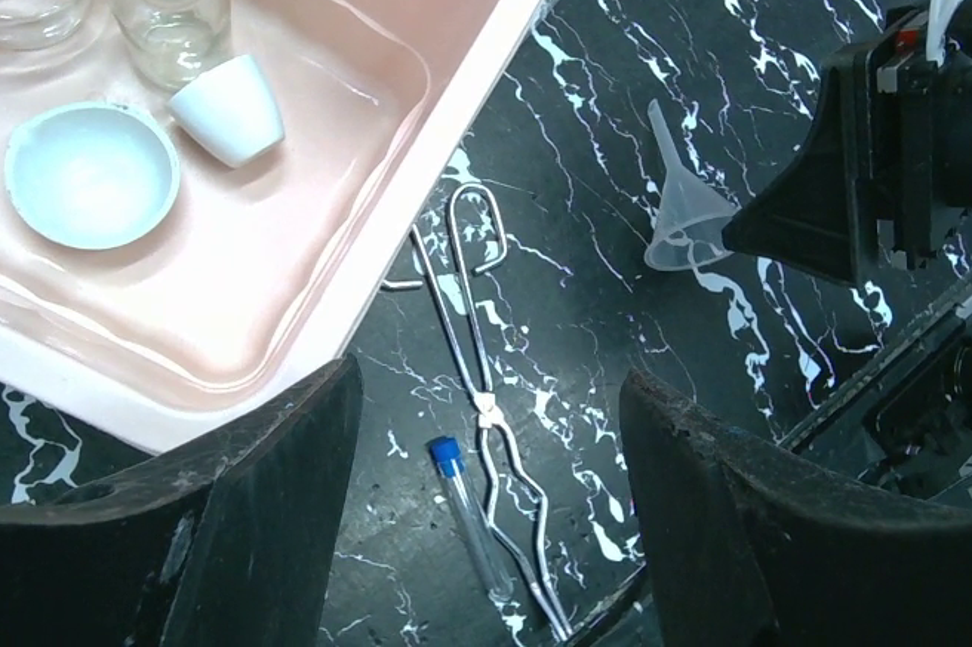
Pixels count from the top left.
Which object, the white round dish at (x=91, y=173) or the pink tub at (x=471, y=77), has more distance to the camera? white round dish
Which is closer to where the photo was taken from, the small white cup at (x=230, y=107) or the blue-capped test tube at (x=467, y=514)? small white cup
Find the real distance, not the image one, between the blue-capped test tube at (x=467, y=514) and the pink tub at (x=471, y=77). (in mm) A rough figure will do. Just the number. 212
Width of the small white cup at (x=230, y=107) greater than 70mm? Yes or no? No.
